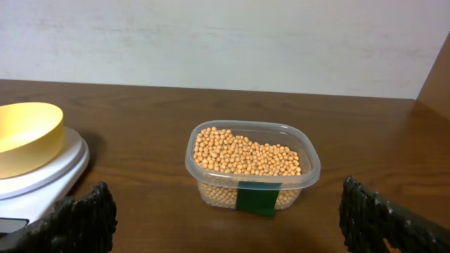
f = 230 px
<question>The white scale @ (31, 190) should sit in the middle of the final image. Trimming is not allowed, only adding canvas: which side, left or right? Answer in JSON.</question>
<answer>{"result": "left"}</answer>
<question>If the white scale @ (31, 190) were pushed to the left in the image, would it end up nearer the photo's centre? Answer in JSON.</question>
<answer>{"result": "no"}</answer>
